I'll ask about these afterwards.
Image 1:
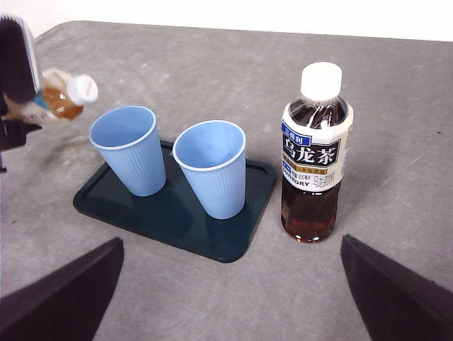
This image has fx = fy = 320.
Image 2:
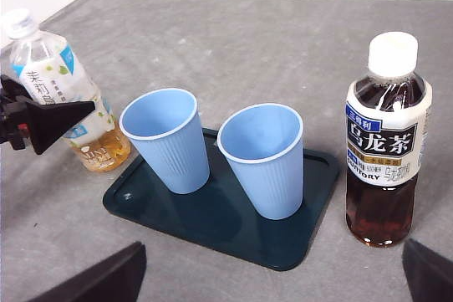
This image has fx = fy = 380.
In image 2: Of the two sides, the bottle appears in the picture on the right.
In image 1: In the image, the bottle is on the right.
